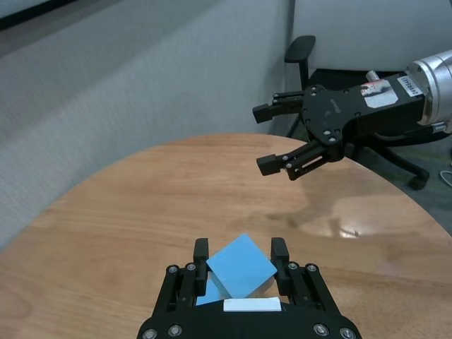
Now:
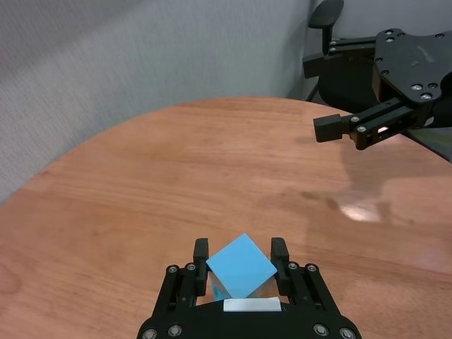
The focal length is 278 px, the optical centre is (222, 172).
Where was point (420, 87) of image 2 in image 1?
[329, 132]
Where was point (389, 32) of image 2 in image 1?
[314, 88]
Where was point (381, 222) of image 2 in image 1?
[331, 235]
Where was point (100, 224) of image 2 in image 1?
[98, 253]
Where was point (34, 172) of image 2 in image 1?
[39, 211]
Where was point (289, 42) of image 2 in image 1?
[268, 75]
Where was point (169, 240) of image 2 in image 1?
[156, 262]
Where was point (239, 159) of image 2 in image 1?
[216, 189]
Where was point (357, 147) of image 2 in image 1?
[290, 179]
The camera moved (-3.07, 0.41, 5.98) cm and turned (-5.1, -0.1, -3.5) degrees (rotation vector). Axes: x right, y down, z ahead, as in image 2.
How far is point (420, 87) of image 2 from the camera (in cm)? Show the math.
Match in image 1: (329, 132)
Lens distortion: small
With the camera's turn undone = (329, 132) rotated by (5.1, 0.1, 3.5) degrees = (334, 113)
Shift in x = 334 − 420 = -86 px
Pixels from centre = 334 − 222 = 112 px
Depth = (focal length × move right − pixels from centre × move ahead) / shift = (278 × (-3.07) − 112 × 5.98) / (-86) = (-853.46 − 669.76) / (-86) = -1523.22 / (-86) = 17.7 cm
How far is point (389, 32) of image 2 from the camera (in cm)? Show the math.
Match in image 1: (314, 88)
Lens distortion: small
With the camera's turn undone = (314, 88) rotated by (5.1, 0.1, 3.5) degrees = (323, 66)
Shift in x = 323 − 389 = -66 px
Pixels from centre = 323 − 222 = 101 px
Depth = (focal length × move right − pixels from centre × move ahead) / shift = (278 × (-3.07) − 101 × 5.98) / (-66) = (-853.46 − 603.98) / (-66) = -1457.44 / (-66) = 22.1 cm
